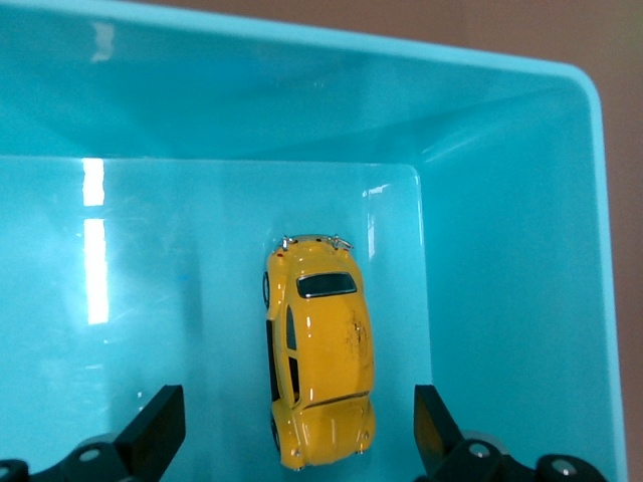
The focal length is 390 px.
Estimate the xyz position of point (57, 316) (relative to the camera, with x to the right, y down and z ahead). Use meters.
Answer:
(-0.110, 0.029, 0.159)

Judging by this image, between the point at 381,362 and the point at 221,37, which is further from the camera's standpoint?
the point at 381,362

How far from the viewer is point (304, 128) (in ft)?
0.513

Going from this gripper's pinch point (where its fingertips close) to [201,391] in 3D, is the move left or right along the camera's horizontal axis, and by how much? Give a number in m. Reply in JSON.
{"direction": "left", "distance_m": 0.046}

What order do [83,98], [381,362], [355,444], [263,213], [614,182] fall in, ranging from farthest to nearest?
1. [614,182]
2. [381,362]
3. [263,213]
4. [355,444]
5. [83,98]

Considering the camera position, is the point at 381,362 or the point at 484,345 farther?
the point at 381,362

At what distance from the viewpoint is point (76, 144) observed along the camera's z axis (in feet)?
0.501

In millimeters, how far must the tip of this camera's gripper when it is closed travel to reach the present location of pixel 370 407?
32

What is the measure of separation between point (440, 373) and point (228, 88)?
0.177 metres

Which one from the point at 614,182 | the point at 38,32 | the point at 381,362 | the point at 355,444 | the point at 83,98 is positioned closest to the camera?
the point at 38,32

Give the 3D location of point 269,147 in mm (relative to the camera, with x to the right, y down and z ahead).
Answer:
(-24, -44, 173)

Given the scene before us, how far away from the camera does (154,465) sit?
0.125 meters

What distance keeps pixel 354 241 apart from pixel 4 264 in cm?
14.9

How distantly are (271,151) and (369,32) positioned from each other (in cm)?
9.8

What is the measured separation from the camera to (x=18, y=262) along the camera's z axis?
0.504 ft

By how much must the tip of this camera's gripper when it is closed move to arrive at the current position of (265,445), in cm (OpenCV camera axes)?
(-1.8, 3.5, 2.4)

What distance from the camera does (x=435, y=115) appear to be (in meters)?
0.151

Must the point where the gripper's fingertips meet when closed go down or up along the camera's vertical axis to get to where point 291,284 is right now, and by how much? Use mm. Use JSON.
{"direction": "up", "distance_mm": 46}

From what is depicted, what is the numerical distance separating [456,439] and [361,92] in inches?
4.37

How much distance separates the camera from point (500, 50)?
0.246 meters

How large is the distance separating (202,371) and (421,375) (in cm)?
11.7

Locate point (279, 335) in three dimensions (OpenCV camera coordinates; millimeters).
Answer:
(-19, 39, 169)

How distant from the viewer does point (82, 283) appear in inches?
6.33

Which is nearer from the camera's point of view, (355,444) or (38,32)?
(38,32)

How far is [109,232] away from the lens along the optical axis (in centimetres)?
16.3

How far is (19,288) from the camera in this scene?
0.154m

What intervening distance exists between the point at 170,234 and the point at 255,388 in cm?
8.3
